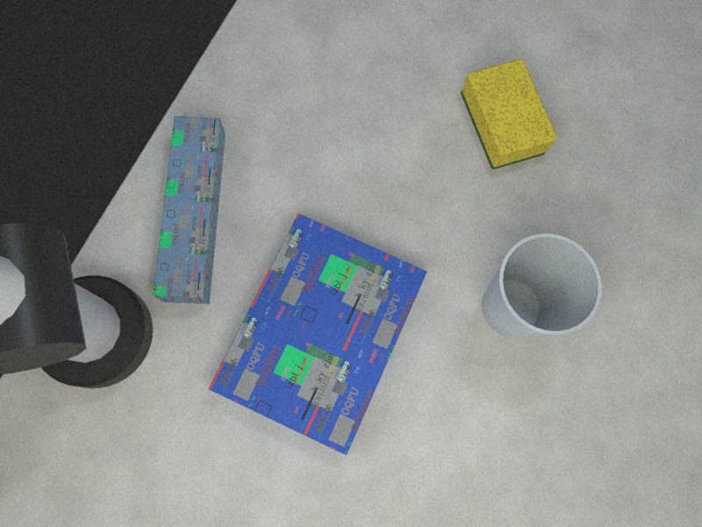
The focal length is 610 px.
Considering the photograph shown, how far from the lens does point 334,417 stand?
1.833 feet

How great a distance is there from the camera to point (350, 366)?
571 mm

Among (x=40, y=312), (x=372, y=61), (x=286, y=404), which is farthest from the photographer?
(x=372, y=61)

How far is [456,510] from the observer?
567 millimetres

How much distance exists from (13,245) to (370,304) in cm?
30.8

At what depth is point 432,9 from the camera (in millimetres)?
703

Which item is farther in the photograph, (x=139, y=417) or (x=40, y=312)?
(x=139, y=417)

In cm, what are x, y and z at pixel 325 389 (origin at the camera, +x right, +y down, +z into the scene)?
(-2.4, 11.7, 56.5)

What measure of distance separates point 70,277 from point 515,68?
18.89 inches

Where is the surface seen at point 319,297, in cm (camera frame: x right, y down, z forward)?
(-3.0, 3.3, 58.6)

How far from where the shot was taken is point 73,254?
126.0 cm

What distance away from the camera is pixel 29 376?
580mm

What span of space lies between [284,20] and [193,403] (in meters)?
0.430

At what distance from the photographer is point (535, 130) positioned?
627 millimetres

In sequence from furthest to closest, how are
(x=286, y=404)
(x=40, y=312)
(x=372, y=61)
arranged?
(x=372, y=61) → (x=286, y=404) → (x=40, y=312)

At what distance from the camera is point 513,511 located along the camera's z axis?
569 mm

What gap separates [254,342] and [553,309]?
0.287 meters

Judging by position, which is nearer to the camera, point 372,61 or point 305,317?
point 305,317

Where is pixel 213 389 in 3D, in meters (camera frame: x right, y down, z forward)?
(-0.126, 0.116, 0.560)

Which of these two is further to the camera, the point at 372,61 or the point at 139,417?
the point at 372,61

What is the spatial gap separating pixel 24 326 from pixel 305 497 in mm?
299

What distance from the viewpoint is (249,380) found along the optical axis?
0.564m

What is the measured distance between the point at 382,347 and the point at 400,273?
7.5cm
